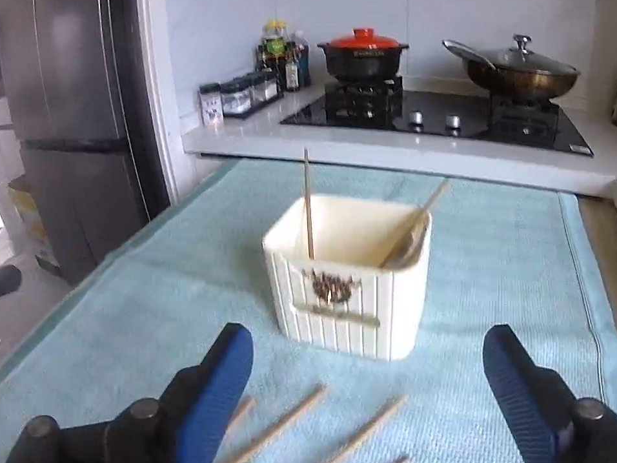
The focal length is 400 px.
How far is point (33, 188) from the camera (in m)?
1.26
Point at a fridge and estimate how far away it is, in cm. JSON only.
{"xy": [69, 75], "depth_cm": 89.4}
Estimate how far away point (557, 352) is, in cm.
40.6
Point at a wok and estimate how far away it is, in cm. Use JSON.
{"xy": [521, 75], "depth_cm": 82.1}
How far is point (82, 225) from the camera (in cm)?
121.7
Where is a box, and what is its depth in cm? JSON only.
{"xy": [338, 303], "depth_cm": 38.9}
